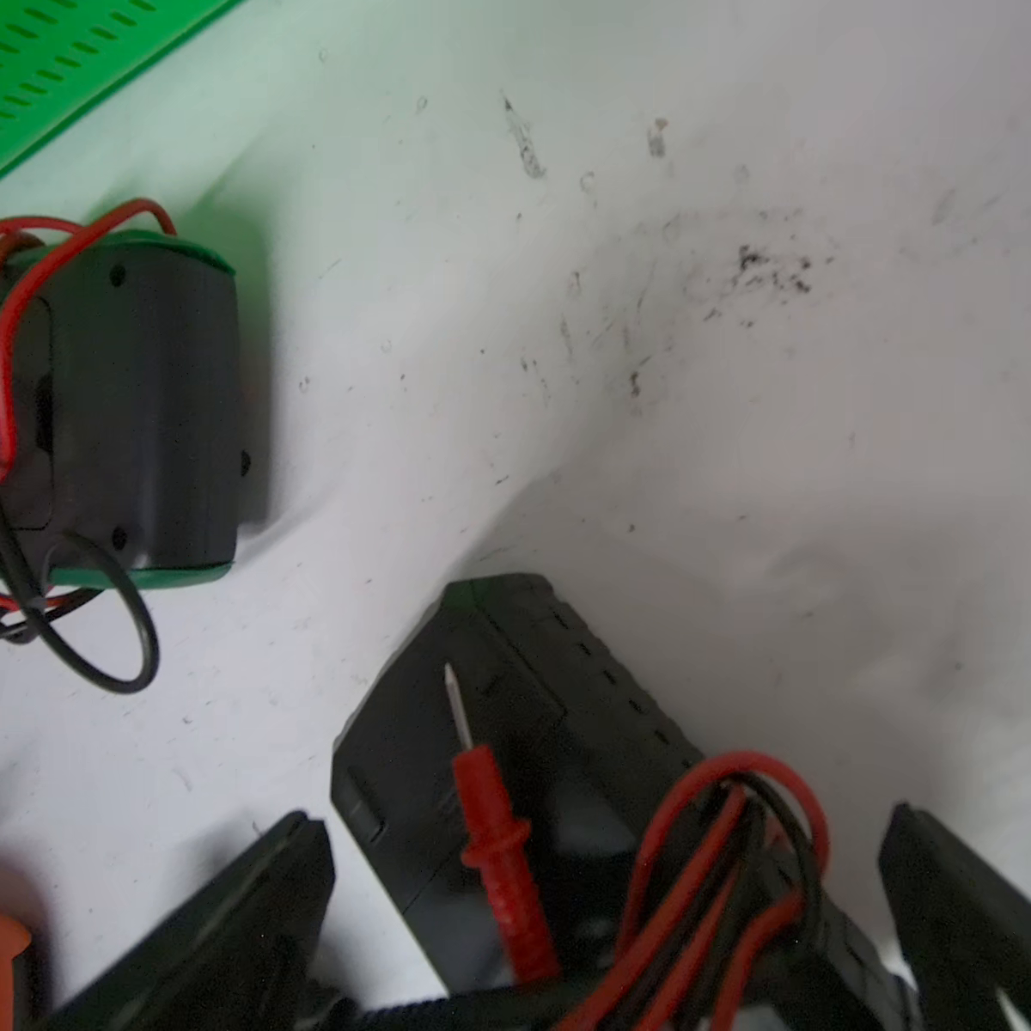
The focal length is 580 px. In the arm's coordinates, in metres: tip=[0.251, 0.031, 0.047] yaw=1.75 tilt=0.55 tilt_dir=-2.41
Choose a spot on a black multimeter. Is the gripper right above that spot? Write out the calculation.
Black multimeter: at (486, 713)
Going straight down, the gripper lands at: (604, 840)
Offset right in the picture ≈ -0.022 m
Offset up in the picture ≈ 0.016 m
Picture right, in the arm's axes = (cos(yaw), sin(yaw)) = (cos(1.75), sin(1.75)) = (-0.178, 0.984)
Picture up, in the arm's axes = (-sin(yaw), cos(yaw)) = (-0.984, -0.178)
Move = offset right × picture right + offset up × picture up = -0.022 × (-0.178, 0.984) + 0.016 × (-0.984, -0.178) = (-0.012, -0.024) m
Target = tip + move = (0.251, 0.031) + (-0.012, -0.024) = (0.239, 0.007) m
Distance to move = √((-0.012)² + (-0.024)²) = 0.027 m
Lined up (within 0.02 m)? 0.027 ≥ 0.02, so no
